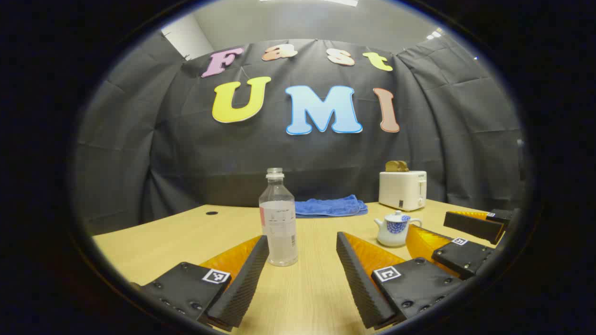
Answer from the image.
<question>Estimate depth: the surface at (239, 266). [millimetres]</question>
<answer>approximately 83 mm</answer>
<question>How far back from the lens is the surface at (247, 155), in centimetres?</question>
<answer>approximately 71.1 cm</answer>
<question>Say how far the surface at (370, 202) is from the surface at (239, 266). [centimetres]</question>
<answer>approximately 76.4 cm</answer>
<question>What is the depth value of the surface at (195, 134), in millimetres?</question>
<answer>approximately 711 mm</answer>
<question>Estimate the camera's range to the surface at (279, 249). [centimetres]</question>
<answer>approximately 23.4 cm</answer>
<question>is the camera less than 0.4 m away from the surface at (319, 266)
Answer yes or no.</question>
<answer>yes</answer>
